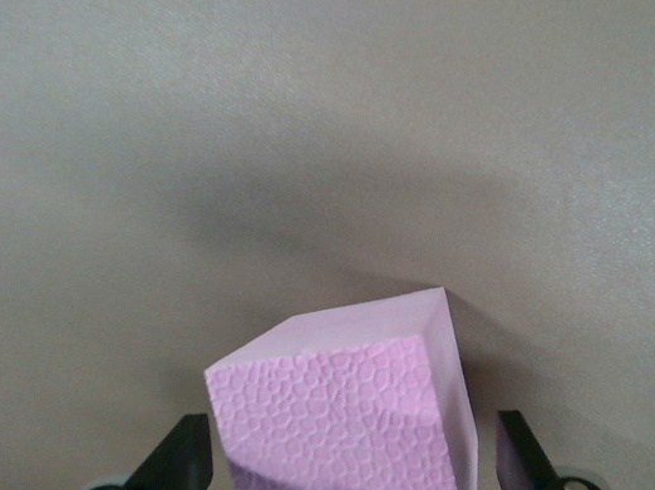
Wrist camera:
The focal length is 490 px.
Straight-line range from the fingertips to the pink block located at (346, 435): 4.7 cm.
